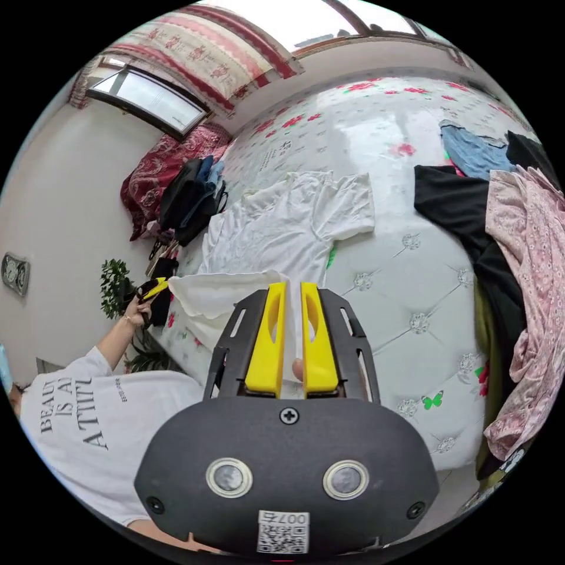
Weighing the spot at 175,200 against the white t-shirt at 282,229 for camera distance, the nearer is the white t-shirt at 282,229.
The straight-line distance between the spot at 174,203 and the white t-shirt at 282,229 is 59.7 cm.
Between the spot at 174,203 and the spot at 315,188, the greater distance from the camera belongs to the spot at 174,203.
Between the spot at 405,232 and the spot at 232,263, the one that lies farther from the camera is the spot at 232,263.
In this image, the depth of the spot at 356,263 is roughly 29.6 cm.
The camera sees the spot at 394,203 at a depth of 27.5 cm.
